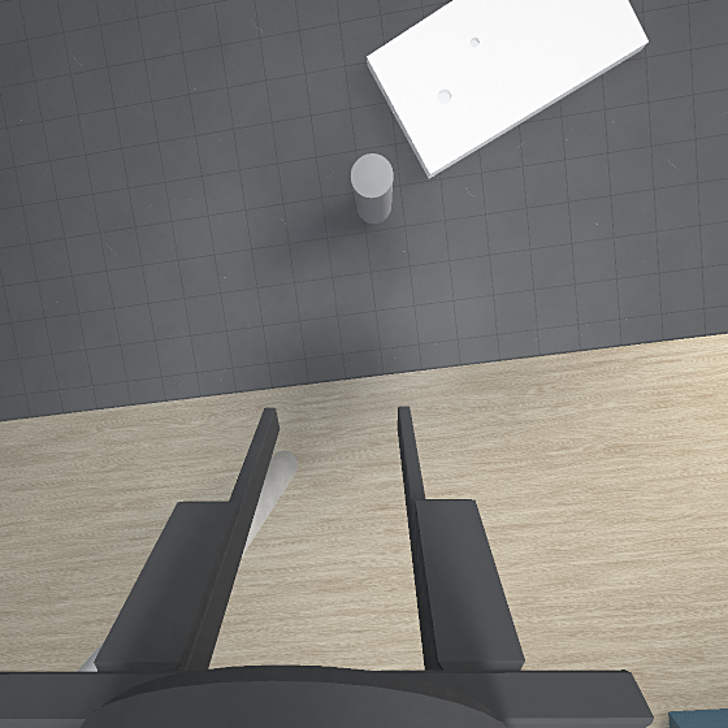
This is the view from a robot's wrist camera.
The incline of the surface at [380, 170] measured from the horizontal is 0 deg.
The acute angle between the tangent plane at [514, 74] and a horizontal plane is 0 deg.
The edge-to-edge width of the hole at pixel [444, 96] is 1 centimetre.
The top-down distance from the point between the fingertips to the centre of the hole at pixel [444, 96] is 23 centimetres.
